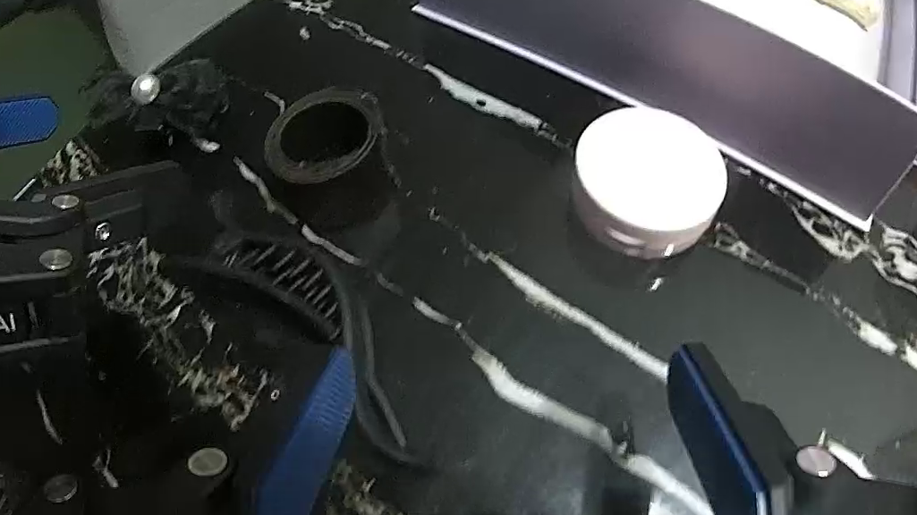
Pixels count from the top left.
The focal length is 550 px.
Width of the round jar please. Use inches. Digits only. 1.9
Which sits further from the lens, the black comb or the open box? open box
